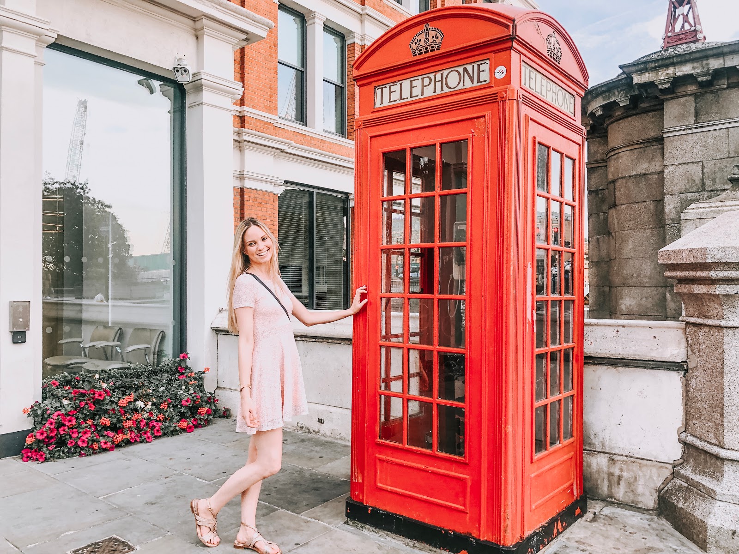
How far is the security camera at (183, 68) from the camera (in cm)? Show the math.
Edge pixels: (177, 56), (186, 83)
True span ≈ 38.4 cm
Span in the image = sqrt((186 - 177)^2 + (83 - 56)^2) = 28 px
Focal length ≈ 530 px
Distance from the camera = focal length * true span / span in the image = 530 * 38.4 / 28 = 726.9 cm
